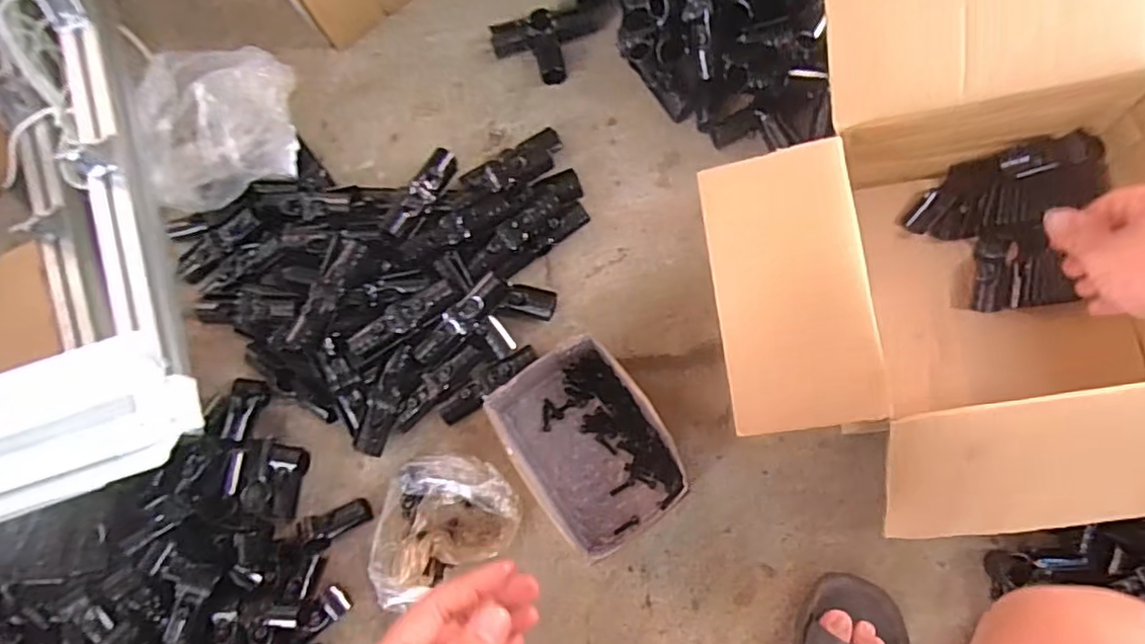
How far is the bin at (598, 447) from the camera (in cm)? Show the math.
Endpoints: (530, 363), (647, 525)
Physical size ≈ 21.0 cm
Size in pixels = sqrt((647 - 530)^2 + (525 - 363)^2) = 200 px
Focal length ≈ 620 px
Depth = focal length * physical size / size in pixels = 620 * 21.0 / 200 = 65.1 cm
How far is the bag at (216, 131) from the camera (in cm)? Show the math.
Endpoints: (216, 51), (216, 209)
Physical size ≈ 19.2 cm
Size in pixels = 209 - 51 = 158 px
Depth = focal length * physical size / size in pixels = 620 * 19.2 / 158 = 75.3 cm
